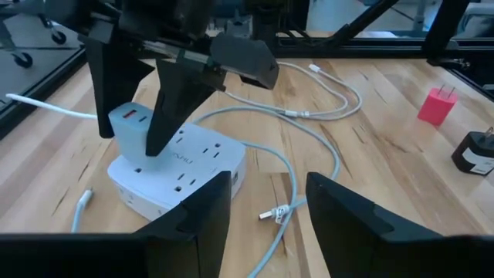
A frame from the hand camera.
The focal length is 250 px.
lateral correction for the white power hub at (201,154) = left
the plug at (472,157) sideways correction (metres; count right as positive) = 0.243
the white power hub at (201,154) distance along gripper axis (metres) = 0.125
the red charger at (441,99) separation from fingertips (metres) = 0.363
tool tip to the plug at (472,157) along axis (metres) = 0.162
